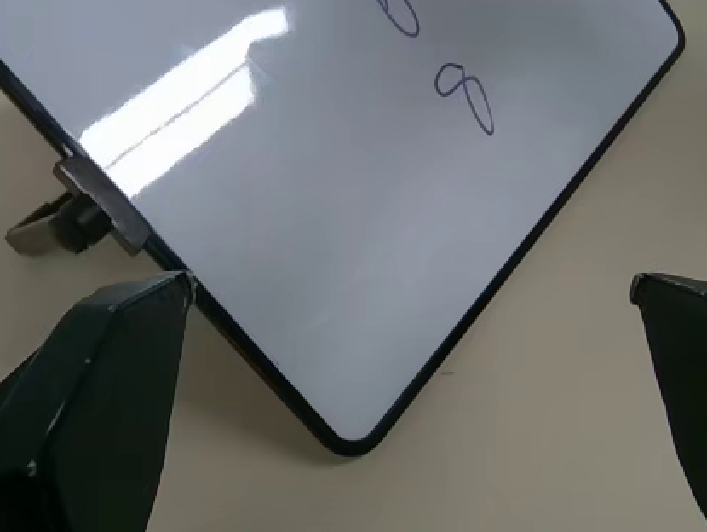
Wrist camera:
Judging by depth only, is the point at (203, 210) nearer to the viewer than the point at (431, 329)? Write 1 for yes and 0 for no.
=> 1
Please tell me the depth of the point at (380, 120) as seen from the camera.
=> ~0.237 m
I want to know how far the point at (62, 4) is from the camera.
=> ~0.183 m
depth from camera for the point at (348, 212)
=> ~0.224 m
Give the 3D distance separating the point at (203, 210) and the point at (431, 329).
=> ~0.089 m
